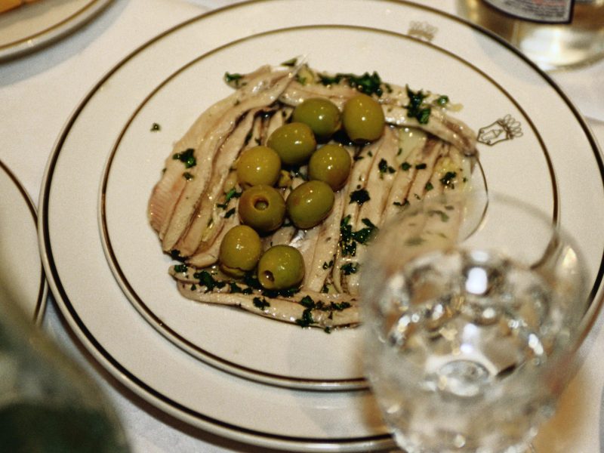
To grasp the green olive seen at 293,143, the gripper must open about 19 millimeters.
